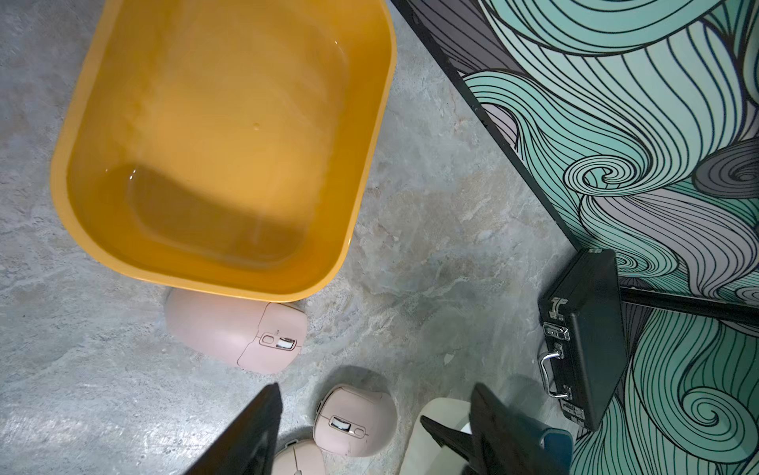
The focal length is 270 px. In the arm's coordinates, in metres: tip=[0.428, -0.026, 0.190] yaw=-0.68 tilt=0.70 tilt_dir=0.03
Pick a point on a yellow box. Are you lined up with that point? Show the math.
Yellow box: pixel (355, 194)
Going straight down, the gripper lands at: (278, 302)
Error right in the picture ≈ 0.053 m
Error up in the picture ≈ 0.083 m
Picture right, in the arm's axes = (cos(yaw), sin(yaw)) = (cos(-0.68), sin(-0.68)) = (0.778, -0.629)
Picture up, in the arm's axes = (-sin(yaw), cos(yaw)) = (0.629, 0.778)
Move = error right × picture right + error up × picture up = 0.053 × (0.778, -0.629) + 0.083 × (0.629, 0.778) = (0.093, 0.031) m
Target = tip + move = (0.428, -0.026) + (0.093, 0.031) = (0.521, 0.005) m
Distance to move = √(0.093² + 0.031²) = 0.098 m
Lined up (within 0.02 m)? 0.098 ≥ 0.02, so no
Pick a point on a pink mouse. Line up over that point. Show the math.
Pink mouse: pixel (355, 419)
Going straight down, the gripper lands at: (278, 302)
Error right in the picture ≈ 0.073 m
Error up in the picture ≈ -0.120 m
Picture right, in the arm's axes = (cos(yaw), sin(yaw)) = (cos(-0.68), sin(-0.68)) = (0.778, -0.629)
Picture up, in the arm's axes = (-sin(yaw), cos(yaw)) = (0.629, 0.778)
Move = error right × picture right + error up × picture up = 0.073 × (0.778, -0.629) + (-0.120) × (0.629, 0.778) = (-0.019, -0.139) m
Target = tip + move = (0.428, -0.026) + (-0.019, -0.139) = (0.409, -0.165) m
Distance to move = √((-0.019)² + (-0.139)²) = 0.140 m
Lined up before the move (within 0.02 m)? 0.140 ≥ 0.02, so no
